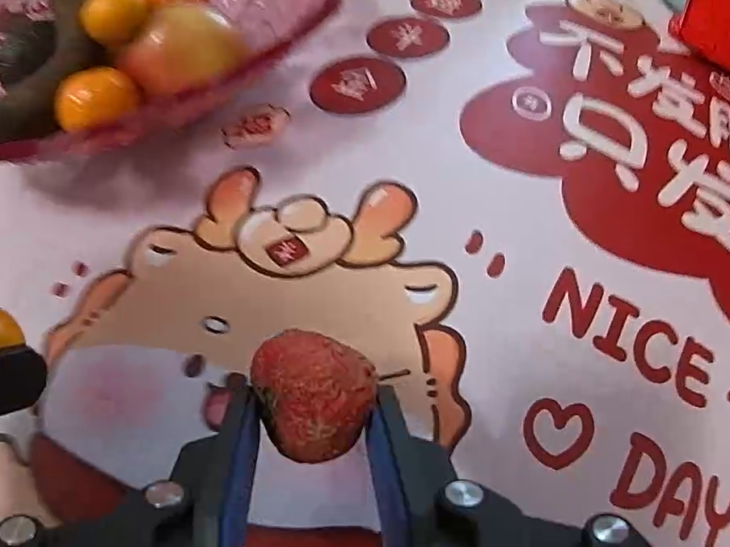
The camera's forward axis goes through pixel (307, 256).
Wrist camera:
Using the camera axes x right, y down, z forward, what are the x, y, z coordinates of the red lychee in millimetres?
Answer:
0, 29, 105
